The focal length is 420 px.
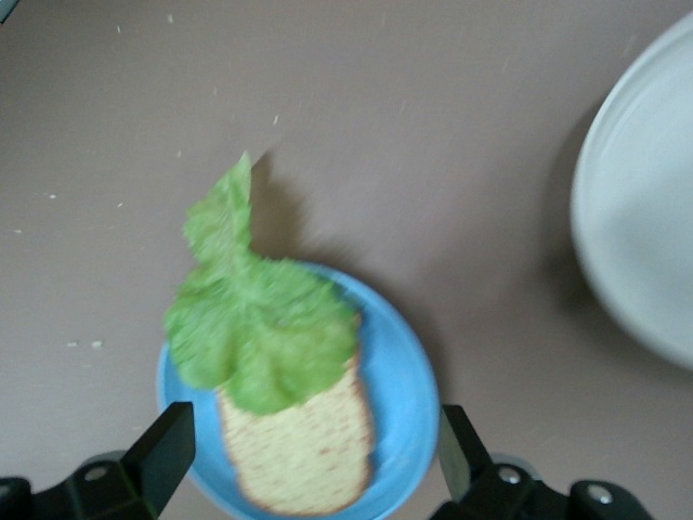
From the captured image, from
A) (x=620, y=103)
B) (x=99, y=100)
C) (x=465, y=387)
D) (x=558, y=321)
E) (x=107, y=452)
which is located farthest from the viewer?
(x=107, y=452)

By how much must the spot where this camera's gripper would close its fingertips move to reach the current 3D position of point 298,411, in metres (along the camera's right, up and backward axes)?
(-0.024, -0.041, -0.119)

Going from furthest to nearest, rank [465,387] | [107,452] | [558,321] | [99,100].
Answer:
[107,452] → [99,100] → [465,387] → [558,321]

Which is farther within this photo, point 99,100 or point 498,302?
point 99,100

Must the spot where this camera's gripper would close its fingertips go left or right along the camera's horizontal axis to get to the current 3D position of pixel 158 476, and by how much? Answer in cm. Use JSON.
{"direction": "left", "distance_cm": 4.5}

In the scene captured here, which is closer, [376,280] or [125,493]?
[125,493]

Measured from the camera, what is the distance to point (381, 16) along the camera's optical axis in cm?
25.2

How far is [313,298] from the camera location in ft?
0.864

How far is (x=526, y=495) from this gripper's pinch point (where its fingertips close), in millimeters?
85

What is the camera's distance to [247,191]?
10.35 inches

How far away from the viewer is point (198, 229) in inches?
10.65

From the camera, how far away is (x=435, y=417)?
10.44 inches

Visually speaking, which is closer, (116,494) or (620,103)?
(116,494)

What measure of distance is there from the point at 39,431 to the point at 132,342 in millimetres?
146

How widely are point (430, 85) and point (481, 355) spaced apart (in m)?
0.172

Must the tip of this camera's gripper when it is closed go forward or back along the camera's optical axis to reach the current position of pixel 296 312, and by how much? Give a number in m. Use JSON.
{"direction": "forward", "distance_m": 0.099}

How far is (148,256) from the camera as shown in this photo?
1.051ft

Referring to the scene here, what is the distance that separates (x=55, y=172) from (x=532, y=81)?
351 mm

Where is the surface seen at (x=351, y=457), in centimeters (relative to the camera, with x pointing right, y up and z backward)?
(0.1, -13.1, -27.9)

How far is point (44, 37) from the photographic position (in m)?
0.311

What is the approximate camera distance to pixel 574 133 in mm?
236

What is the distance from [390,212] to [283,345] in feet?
0.354

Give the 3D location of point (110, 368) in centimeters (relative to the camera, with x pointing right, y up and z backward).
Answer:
(-19.9, -8.9, -34.7)

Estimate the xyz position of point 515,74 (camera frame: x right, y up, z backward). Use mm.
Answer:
(96, 108, -239)

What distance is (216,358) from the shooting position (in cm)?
26.1

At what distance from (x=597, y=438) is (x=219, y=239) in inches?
10.52

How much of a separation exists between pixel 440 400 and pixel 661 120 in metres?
0.206
